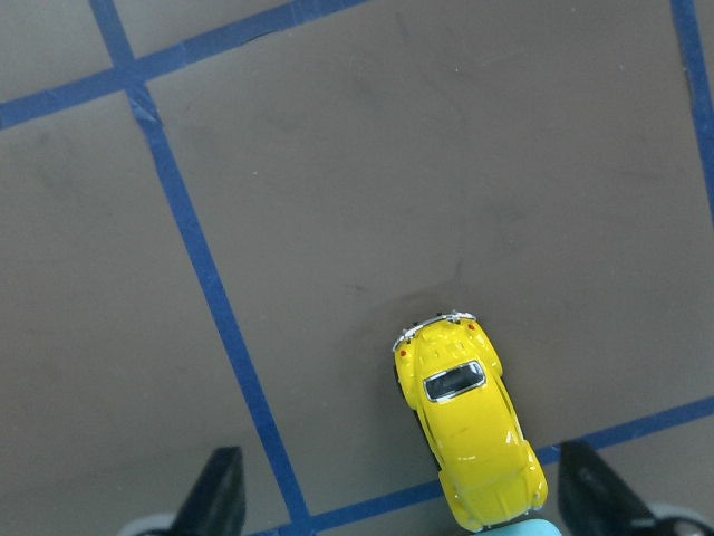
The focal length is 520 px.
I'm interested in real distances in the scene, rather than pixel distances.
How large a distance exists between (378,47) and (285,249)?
0.326 ft

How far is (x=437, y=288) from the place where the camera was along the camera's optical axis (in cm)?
24.8

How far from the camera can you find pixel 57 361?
0.254 meters

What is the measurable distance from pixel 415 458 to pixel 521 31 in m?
0.208

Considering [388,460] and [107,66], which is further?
[388,460]

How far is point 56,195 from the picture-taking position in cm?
23.9

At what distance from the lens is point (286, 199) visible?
239 mm

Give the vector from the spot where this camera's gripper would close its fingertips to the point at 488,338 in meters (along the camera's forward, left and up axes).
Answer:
(0.076, -0.047, 0.025)

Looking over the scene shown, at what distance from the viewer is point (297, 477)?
0.875 feet

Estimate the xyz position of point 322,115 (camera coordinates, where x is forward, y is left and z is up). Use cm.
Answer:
(23.2, 1.6, 6.8)

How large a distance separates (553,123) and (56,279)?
0.795 ft

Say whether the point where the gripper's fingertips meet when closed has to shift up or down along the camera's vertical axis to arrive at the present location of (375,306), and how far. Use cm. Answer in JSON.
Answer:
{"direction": "up", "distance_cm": 3.9}

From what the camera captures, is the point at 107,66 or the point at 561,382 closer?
the point at 107,66

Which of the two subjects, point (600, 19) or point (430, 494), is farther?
point (430, 494)

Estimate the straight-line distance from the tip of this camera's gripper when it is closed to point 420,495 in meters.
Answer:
0.126

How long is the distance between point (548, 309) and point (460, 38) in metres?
0.131

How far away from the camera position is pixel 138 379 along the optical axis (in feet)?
0.840

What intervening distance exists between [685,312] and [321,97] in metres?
0.200

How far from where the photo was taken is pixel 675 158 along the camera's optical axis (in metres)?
0.236

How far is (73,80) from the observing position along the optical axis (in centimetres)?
22.9

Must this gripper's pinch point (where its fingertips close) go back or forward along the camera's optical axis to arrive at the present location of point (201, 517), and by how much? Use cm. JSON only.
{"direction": "back", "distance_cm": 5.0}

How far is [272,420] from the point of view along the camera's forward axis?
261 millimetres

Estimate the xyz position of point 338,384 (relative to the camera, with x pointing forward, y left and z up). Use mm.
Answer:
(257, 10, -58)

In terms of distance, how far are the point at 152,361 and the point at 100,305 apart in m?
0.036

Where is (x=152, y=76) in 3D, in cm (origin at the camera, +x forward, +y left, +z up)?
(22.9, 9.1, 8.5)
